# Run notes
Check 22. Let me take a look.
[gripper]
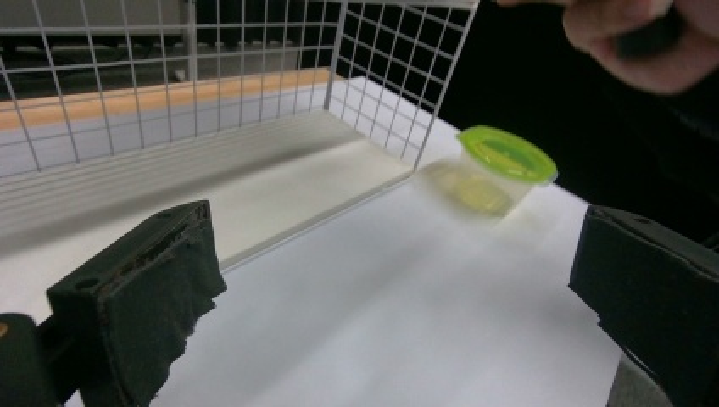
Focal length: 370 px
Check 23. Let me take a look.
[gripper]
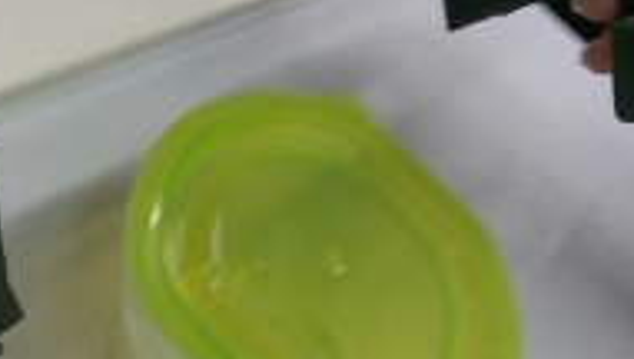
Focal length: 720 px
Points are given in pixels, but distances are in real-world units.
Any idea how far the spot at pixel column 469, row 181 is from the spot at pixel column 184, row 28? The straight-line distance between the spot at pixel column 469, row 181 and the spot at pixel column 184, row 28 is 14.6 centimetres.
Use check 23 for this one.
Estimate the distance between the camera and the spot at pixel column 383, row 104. The camera sees the spot at pixel column 383, row 104 at a depth of 33.7 centimetres.
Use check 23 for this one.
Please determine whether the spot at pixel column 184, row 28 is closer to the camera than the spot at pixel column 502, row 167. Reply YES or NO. YES
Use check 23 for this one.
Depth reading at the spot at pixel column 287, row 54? The spot at pixel column 287, row 54 appears at a camera distance of 32.2 centimetres.
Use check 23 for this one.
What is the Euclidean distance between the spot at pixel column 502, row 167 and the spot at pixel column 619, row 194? Measured in 3D, the distance from the spot at pixel column 502, row 167 to the spot at pixel column 619, row 194 is 8.4 centimetres.
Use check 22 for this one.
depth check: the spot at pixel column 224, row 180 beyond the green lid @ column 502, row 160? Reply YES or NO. NO
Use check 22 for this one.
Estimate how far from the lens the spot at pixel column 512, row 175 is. The z-distance from the camera to the spot at pixel column 512, row 175 is 36.5 centimetres.
